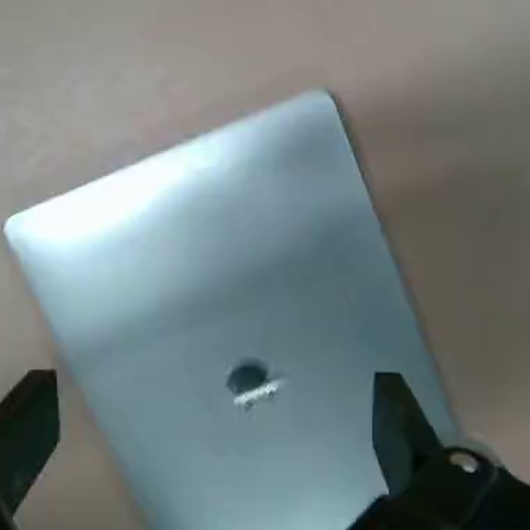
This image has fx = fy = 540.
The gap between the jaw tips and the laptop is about 0.177 m.
